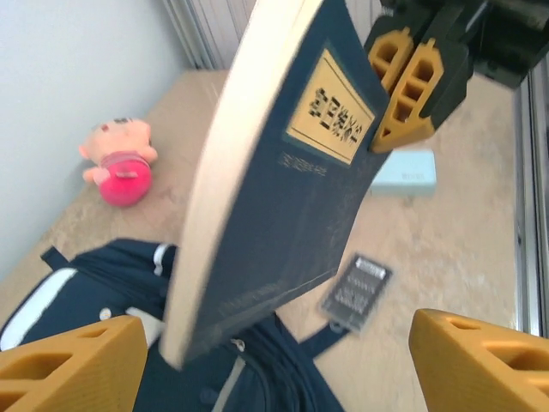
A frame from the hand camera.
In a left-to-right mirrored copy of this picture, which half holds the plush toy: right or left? right
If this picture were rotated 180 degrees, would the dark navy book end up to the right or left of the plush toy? left
